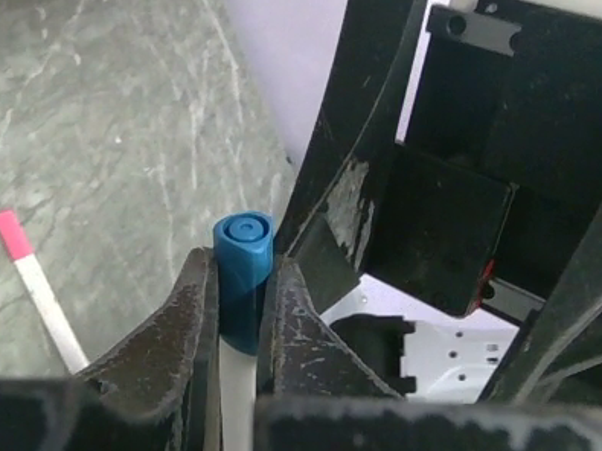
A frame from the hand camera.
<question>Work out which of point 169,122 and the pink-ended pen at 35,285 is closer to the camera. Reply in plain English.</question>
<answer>The pink-ended pen at 35,285 is closer.</answer>
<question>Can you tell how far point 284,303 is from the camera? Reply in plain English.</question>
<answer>The depth is 109 millimetres.</answer>
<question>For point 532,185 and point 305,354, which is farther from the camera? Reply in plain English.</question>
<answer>Probably point 532,185.</answer>
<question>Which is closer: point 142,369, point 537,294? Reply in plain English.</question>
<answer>Point 142,369 is the nearer one.</answer>
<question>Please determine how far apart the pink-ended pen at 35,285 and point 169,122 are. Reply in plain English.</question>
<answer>It's about 212 millimetres.</answer>
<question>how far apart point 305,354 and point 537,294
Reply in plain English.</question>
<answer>Around 136 millimetres.</answer>
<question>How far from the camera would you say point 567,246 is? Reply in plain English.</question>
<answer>Point 567,246 sits about 195 millimetres away.</answer>
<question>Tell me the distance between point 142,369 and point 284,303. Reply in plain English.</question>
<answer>About 32 millimetres, straight-line.</answer>
